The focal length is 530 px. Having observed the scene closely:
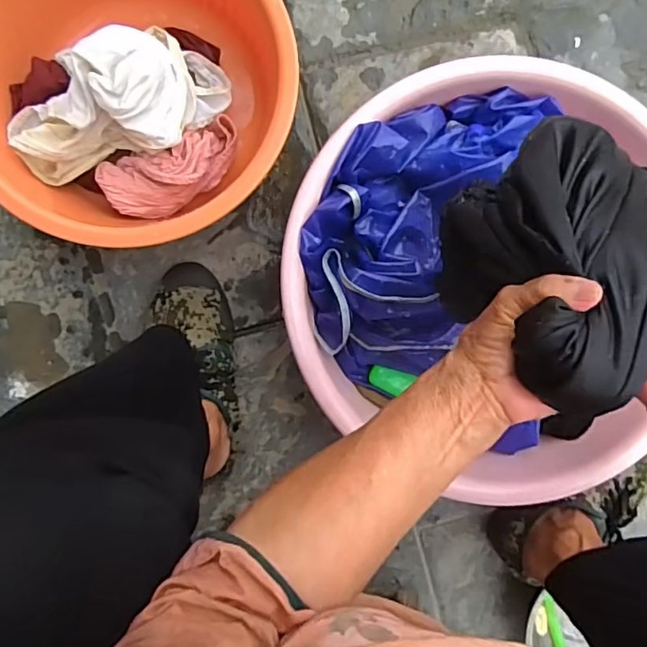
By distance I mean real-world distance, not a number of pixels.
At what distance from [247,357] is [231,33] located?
0.400 m

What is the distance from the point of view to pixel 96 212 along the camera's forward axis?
0.605m

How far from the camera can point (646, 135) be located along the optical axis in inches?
20.50

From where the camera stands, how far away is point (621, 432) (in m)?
0.575

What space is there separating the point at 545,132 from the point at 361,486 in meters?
0.265

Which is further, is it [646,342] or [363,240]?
[363,240]

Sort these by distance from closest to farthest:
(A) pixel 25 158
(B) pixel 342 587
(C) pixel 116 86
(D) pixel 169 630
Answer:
(D) pixel 169 630 < (B) pixel 342 587 < (C) pixel 116 86 < (A) pixel 25 158

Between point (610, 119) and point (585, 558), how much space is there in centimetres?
46.0

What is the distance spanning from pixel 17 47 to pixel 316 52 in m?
0.340

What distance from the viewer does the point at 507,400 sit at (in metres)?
0.344

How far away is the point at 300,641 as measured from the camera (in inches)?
11.51

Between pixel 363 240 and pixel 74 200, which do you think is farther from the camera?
pixel 74 200

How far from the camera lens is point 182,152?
0.571m

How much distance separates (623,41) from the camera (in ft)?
2.148

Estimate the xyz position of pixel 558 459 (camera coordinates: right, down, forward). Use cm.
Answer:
(24.5, 13.6, 58.0)

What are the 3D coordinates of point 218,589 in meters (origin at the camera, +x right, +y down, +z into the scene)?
(-0.056, 0.138, 0.308)

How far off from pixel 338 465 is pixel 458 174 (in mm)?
320

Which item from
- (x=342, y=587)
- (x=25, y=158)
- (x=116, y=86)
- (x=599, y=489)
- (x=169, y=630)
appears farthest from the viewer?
(x=599, y=489)

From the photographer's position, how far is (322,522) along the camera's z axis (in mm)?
330

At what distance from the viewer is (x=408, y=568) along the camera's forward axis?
73.2 cm

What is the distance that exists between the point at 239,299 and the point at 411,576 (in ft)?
1.359

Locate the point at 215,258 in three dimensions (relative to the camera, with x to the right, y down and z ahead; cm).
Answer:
(-13.7, -8.6, 66.9)

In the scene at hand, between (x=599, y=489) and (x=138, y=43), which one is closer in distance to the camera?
(x=138, y=43)
